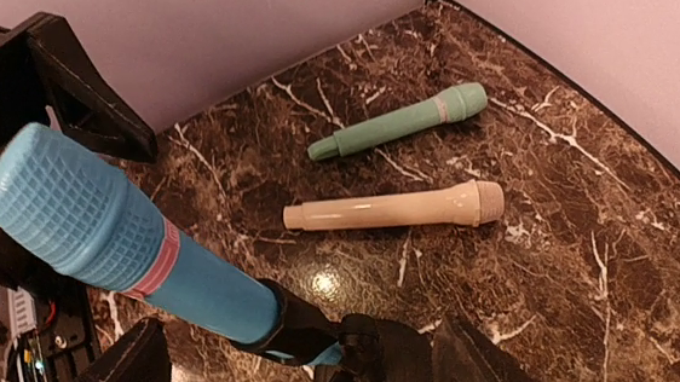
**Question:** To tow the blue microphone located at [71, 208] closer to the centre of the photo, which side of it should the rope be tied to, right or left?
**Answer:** Right.

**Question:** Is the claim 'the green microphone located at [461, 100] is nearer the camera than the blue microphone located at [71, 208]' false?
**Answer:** Yes.

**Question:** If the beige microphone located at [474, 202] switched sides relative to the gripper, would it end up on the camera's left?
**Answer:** Yes.

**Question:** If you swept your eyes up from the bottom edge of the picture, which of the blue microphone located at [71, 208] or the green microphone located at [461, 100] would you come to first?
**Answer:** The blue microphone.

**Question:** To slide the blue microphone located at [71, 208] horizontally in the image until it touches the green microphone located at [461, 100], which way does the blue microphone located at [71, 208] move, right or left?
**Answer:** Right.

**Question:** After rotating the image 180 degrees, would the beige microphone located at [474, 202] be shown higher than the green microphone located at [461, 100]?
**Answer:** Yes.

